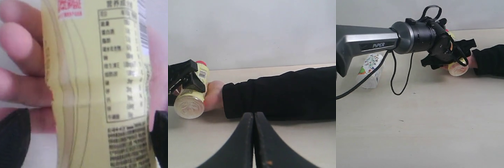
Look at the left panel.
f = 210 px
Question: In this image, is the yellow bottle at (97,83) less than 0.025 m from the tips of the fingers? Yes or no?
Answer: No.

